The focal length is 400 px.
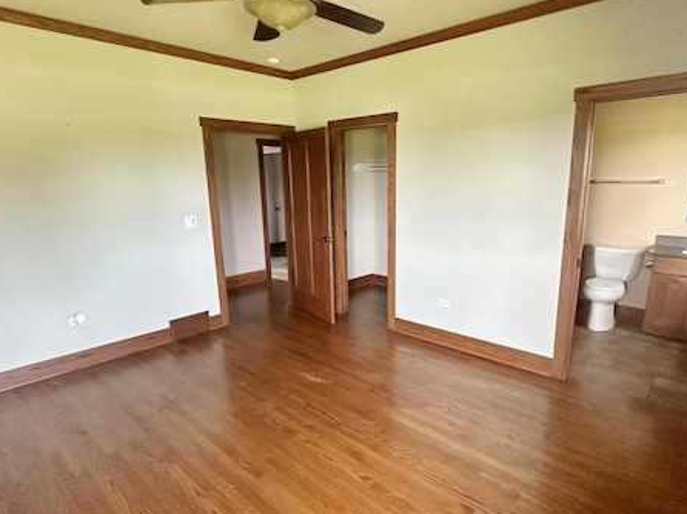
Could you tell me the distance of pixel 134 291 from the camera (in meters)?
3.81

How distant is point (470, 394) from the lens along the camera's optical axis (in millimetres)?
2795

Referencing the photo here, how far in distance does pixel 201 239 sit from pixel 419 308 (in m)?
2.31

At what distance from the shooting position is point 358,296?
5.43m

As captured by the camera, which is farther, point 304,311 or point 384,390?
point 304,311

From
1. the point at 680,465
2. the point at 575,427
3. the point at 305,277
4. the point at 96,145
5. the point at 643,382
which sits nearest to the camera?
the point at 680,465

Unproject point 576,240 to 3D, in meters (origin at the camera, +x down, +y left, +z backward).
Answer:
(-0.11, -1.66, -2.72)

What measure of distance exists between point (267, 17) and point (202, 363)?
8.81 ft

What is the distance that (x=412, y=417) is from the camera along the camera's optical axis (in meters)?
2.56

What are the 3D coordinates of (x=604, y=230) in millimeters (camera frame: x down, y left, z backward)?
(-282, -2802, -4096)

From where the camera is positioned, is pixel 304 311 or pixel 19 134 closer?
pixel 19 134

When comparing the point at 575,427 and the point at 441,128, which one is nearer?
the point at 575,427

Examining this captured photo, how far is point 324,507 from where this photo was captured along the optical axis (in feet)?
6.17

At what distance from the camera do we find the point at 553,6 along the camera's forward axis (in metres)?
2.63

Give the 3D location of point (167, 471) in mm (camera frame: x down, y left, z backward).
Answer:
(1162, 937, -2194)

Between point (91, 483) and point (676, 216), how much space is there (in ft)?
16.5

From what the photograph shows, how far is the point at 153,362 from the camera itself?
359 cm

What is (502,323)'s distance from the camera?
10.6ft

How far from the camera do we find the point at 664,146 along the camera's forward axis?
12.0 feet

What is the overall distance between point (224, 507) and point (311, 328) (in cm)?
238

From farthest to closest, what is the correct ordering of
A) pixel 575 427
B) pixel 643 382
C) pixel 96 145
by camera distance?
1. pixel 96 145
2. pixel 643 382
3. pixel 575 427

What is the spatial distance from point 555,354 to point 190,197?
11.7 feet

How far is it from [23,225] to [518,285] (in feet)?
12.5
